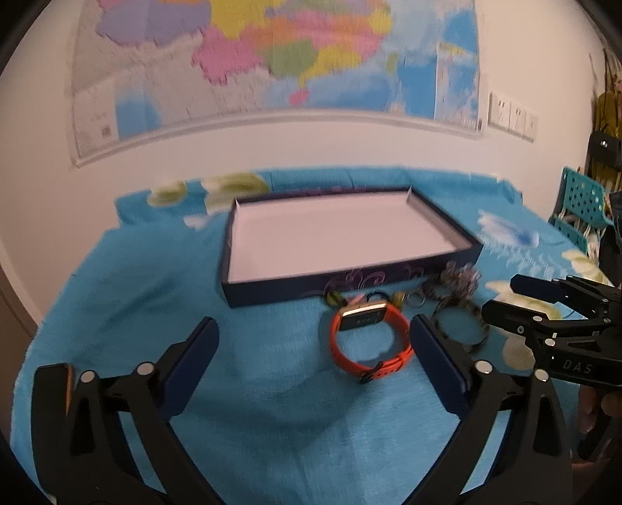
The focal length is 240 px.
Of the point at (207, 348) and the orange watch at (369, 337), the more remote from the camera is the orange watch at (369, 337).
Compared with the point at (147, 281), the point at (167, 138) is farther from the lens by 115 millimeters.
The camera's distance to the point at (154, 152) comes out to 348 millimeters.
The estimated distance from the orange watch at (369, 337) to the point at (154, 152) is 458 millimeters.
